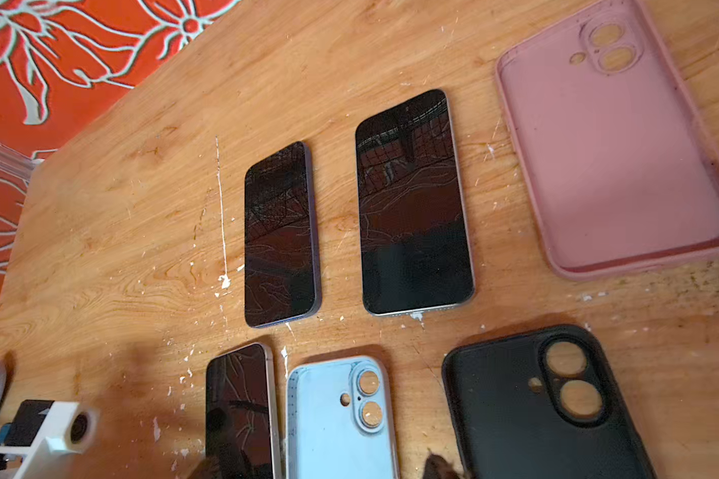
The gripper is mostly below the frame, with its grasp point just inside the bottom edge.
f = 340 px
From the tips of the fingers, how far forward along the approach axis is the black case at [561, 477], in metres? 0.039 m
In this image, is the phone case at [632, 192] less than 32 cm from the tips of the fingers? yes
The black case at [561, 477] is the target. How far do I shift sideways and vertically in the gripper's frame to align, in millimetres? 112 mm right / 60 mm down
